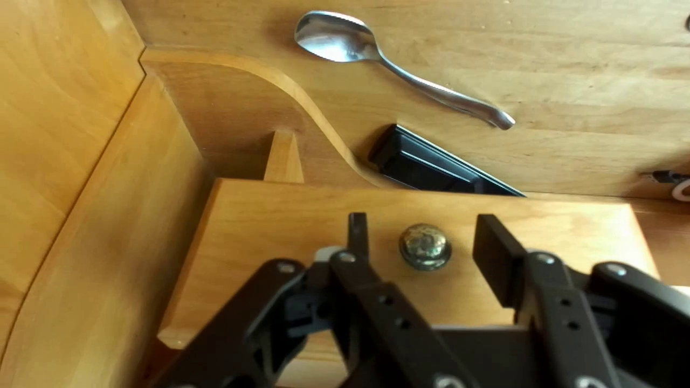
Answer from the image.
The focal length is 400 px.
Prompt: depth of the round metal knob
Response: Around 163 mm.

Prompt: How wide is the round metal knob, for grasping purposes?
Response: Around 21 mm.

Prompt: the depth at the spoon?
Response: Around 282 mm.

